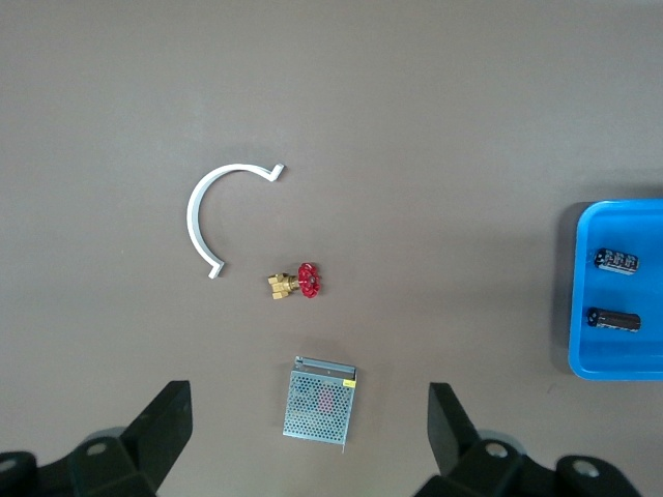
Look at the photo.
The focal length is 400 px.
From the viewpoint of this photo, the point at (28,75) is 23.5 inches away.
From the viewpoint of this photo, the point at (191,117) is 23.3 inches away.
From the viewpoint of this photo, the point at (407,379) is 25.0 inches away.
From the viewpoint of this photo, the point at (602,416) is 24.7 inches away.
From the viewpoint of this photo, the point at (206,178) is 23.3 inches away.
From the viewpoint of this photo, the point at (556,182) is 22.8 inches away.
